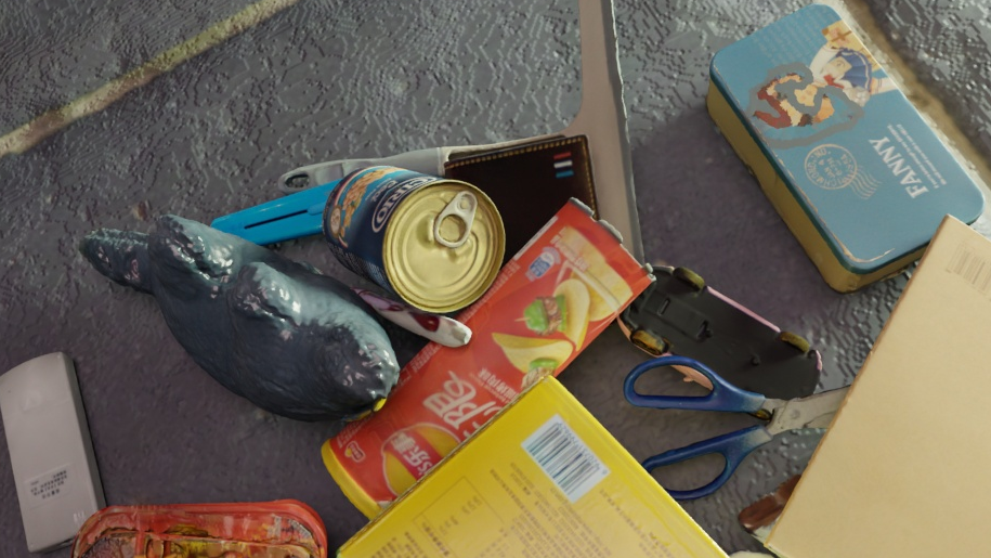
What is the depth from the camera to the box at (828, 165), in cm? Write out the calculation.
Opposite edges: (760, 28), (919, 257)
True size across the view ≈ 17.0 cm
Apparent size = √((919 − 760)² + (257 − 28)²) = 279 px
Focal length ≈ 990 px
Distance from the camera = focal length × true size / apparent size = 990 × 17.0 / 279 = 60.3 cm
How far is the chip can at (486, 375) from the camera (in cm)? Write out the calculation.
Opposite edges: (618, 232), (351, 499)
True size across the view ≈ 22.5 cm
Apparent size = √((618 − 351)² + (499 − 232)²) = 378 px
Distance from the camera = focal length × true size / apparent size = 990 × 22.5 / 378 = 58.9 cm
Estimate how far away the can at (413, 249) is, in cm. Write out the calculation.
Opposite edges: (323, 234), (505, 234)
True size across the view ≈ 11.1 cm
Apparent size = 505 − 323 = 182 px
Distance from the camera = focal length × true size / apparent size = 990 × 11.1 / 182 = 60.4 cm
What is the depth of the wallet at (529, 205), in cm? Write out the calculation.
Opposite edges: (443, 176), (589, 152)
True size across the view ≈ 9.4 cm
Apparent size = √((589 − 443)² + (176 − 152)²) = 148 px
Distance from the camera = focal length × true size / apparent size = 990 × 9.4 / 148 = 62.9 cm
